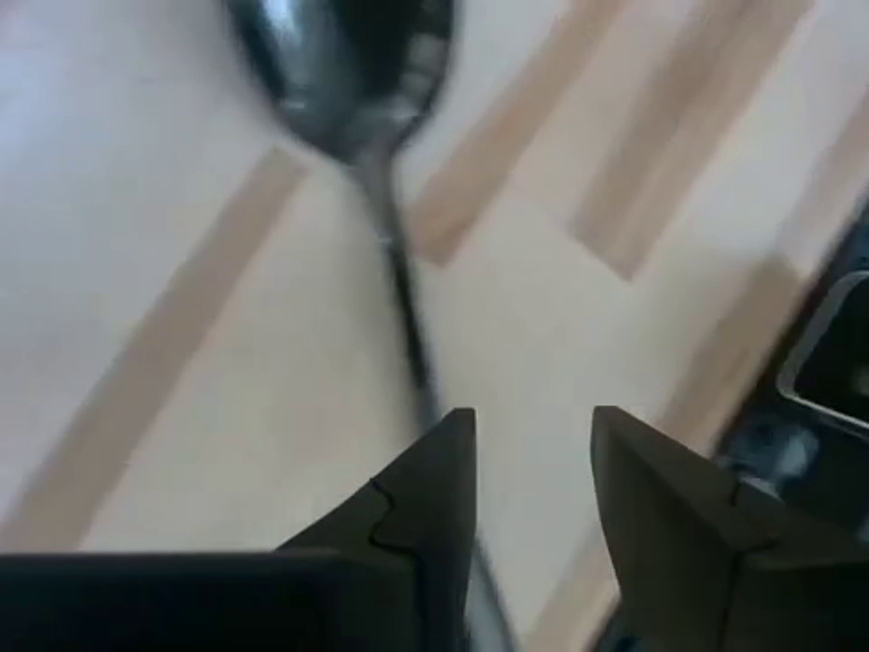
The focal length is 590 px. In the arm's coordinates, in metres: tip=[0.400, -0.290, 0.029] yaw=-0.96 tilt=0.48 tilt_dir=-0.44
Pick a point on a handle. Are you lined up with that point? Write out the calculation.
Handle: at (413, 345)
Spot straight below the gripper: (476, 398)
Error right in the image ≈ -0.015 m
Error up in the image ≈ 0.014 m
Image right, in the arm's axes = (cos(yaw), sin(yaw)) = (cos(-0.96), sin(-0.96)) = (0.574, -0.819)
Image up, in the arm's axes = (-sin(yaw), cos(yaw)) = (0.819, 0.574)
Move = error right × image right + error up × image up = -0.015 × (0.574, -0.819) + 0.014 × (0.819, 0.574) = (0.003, 0.020) m
Target = tip + move = (0.400, -0.290) + (0.003, 0.020) = (0.403, -0.270) m
Distance to move = √(0.003² + 0.020²) = 0.02022 m
Lined up (within 0.02 m)? 0.02022 ≥ 0.02, so no
